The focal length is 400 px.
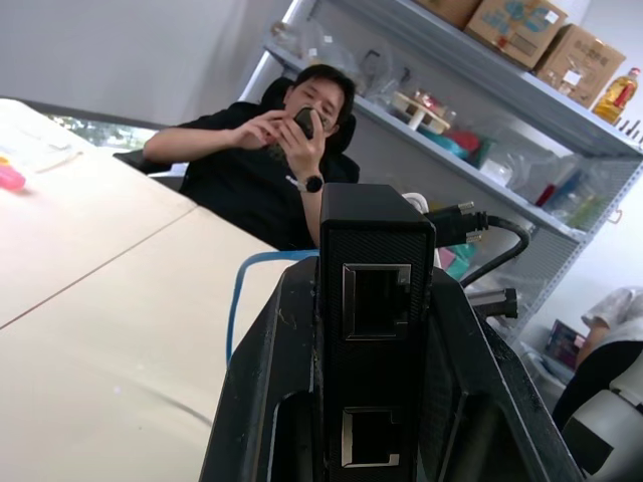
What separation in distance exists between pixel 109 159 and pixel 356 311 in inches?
30.33

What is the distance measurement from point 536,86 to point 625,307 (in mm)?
844

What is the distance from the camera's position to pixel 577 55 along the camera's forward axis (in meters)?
1.44

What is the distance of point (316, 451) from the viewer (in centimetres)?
6.0

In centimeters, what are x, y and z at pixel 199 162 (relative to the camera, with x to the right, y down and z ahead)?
(-31.3, -20.9, 102.0)

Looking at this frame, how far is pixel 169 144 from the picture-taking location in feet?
3.12

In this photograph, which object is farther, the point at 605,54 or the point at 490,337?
the point at 605,54

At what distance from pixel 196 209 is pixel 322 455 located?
2.436 feet

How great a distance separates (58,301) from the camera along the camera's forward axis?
352 mm

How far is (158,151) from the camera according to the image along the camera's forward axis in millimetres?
954

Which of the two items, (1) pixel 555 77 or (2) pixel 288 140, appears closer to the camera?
(2) pixel 288 140

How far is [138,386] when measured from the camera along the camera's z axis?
1.036 feet

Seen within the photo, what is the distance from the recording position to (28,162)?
1.778 ft

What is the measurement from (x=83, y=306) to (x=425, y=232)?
38.1cm

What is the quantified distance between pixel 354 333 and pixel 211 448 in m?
0.03

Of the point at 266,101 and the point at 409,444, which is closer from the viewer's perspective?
the point at 409,444

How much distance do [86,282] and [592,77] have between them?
1.76 metres

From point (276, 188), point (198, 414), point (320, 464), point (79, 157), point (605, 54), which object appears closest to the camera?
point (320, 464)

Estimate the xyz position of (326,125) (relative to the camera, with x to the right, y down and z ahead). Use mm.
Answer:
(14, -329, 1101)

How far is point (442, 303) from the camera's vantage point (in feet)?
0.24

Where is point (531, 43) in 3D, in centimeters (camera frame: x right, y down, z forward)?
(74.4, -70.6, 138.1)

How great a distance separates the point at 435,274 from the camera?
0.08 meters

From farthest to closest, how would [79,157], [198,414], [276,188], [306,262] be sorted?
[276,188] → [79,157] → [198,414] → [306,262]
